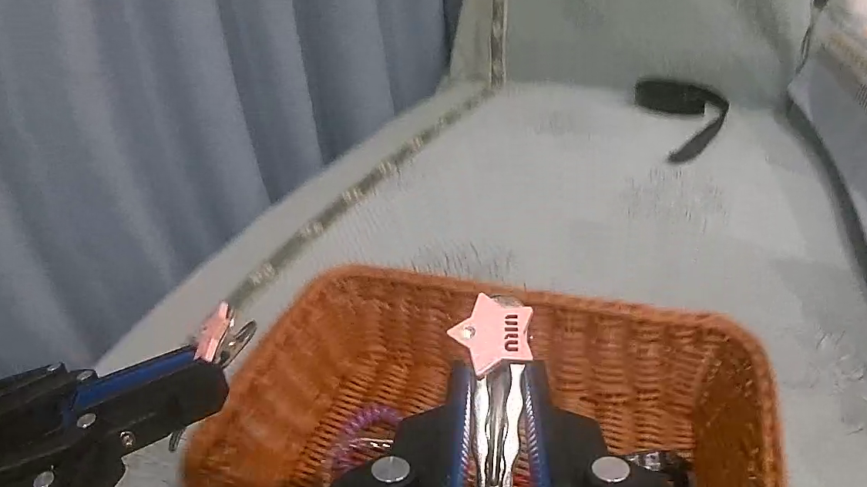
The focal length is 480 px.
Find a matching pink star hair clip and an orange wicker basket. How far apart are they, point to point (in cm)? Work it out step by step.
Matching pink star hair clip: pixel (496, 338), depth ≈ 12.4 cm
Orange wicker basket: pixel (655, 365), depth ≈ 26.9 cm
Gap across the image ≈ 10.3 cm
Depth gap = 26.9 − 12.4 = 14.5 cm
Total distance = √(gap across the image² + depth gap²) = √(10.3² + 14.5²) = 17.8 cm
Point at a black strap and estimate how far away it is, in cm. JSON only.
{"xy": [678, 102], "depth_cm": 77.7}
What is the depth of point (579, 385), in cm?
28.3
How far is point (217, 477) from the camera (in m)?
0.198
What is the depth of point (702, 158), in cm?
60.2
